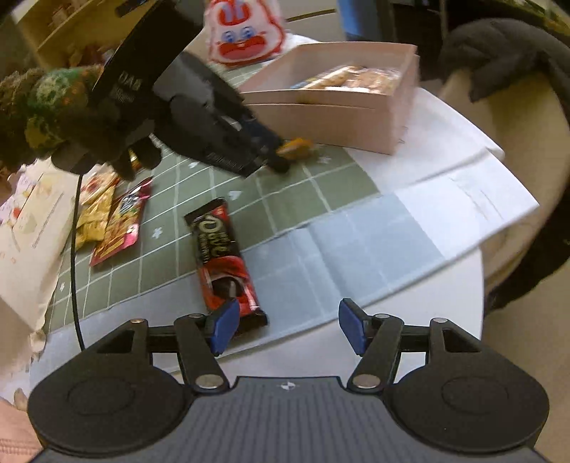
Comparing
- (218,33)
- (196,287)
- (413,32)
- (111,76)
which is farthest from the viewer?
(413,32)

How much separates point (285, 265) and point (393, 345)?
0.456ft

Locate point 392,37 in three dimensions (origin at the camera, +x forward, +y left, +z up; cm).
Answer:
(217.7, -117.1, 228.8)

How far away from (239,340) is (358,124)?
220mm

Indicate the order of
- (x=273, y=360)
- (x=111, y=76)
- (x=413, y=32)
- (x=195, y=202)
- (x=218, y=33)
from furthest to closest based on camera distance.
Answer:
1. (x=413, y=32)
2. (x=218, y=33)
3. (x=195, y=202)
4. (x=273, y=360)
5. (x=111, y=76)

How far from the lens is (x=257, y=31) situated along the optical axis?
1.595 feet

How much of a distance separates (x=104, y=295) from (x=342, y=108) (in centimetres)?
32.3

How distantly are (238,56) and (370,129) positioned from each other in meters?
0.510

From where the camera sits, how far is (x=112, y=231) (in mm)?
284

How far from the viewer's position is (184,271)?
0.233 metres

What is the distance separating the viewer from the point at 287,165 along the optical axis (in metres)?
0.264

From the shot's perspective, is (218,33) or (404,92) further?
(218,33)

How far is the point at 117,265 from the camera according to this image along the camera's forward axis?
266 mm

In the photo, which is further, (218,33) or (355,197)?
(218,33)

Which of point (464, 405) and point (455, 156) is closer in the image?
point (464, 405)

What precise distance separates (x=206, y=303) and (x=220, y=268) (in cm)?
2.9

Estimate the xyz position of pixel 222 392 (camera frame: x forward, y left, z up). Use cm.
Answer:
(5.2, 1.5, -3.5)

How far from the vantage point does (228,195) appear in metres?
0.272

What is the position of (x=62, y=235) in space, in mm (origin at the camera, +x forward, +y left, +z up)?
(324, 377, 9)

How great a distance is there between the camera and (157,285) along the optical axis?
0.232 m

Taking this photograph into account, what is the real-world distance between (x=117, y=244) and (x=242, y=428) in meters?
0.298

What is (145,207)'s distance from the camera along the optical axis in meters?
0.310

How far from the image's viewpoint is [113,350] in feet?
0.213
